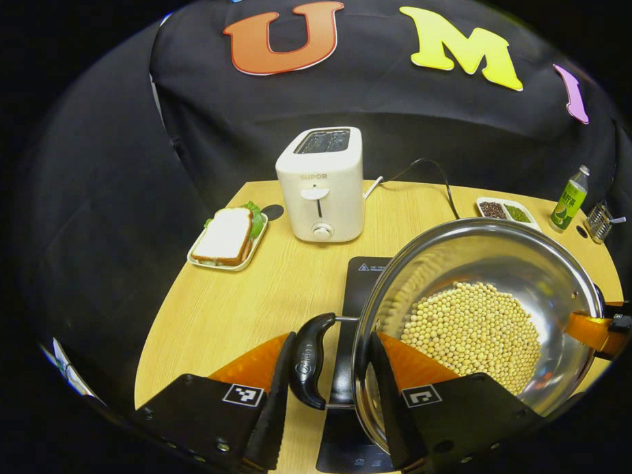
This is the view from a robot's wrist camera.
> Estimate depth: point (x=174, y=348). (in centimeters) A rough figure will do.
24 centimetres
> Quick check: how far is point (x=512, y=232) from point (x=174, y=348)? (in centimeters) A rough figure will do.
47 centimetres
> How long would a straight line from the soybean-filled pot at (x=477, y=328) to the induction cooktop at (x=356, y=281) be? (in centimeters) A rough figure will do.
15 centimetres
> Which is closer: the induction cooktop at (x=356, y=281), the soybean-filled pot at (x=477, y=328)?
The soybean-filled pot
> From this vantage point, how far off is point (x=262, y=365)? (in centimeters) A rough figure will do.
9 centimetres
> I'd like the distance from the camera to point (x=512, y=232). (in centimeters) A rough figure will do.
15 centimetres
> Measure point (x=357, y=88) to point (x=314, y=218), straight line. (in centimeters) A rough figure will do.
37 centimetres
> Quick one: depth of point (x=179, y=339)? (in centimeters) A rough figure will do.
25 centimetres
